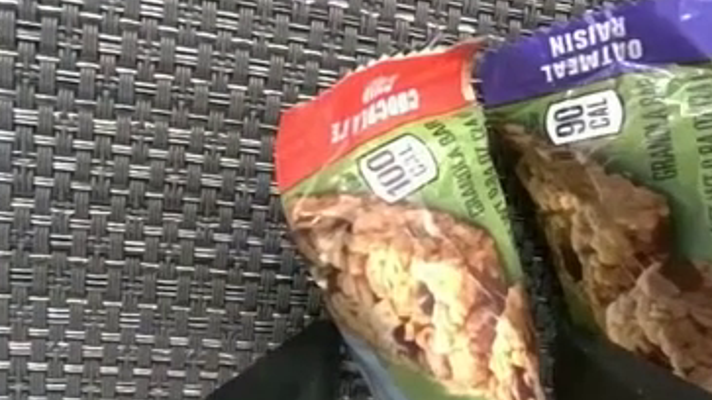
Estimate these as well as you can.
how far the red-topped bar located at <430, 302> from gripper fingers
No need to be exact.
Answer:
4 cm
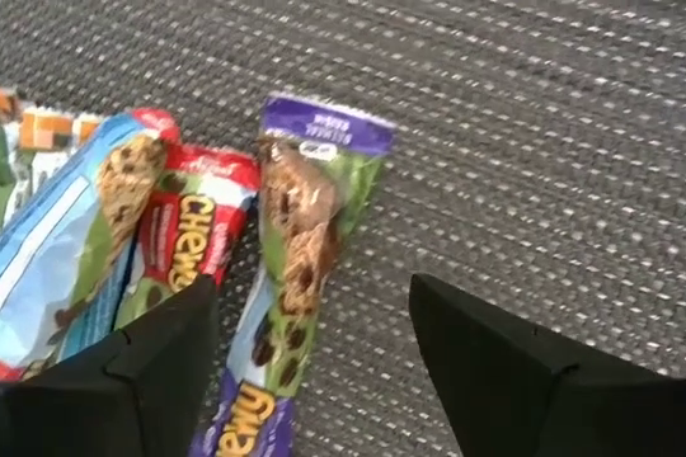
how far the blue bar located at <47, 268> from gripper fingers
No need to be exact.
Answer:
8 cm
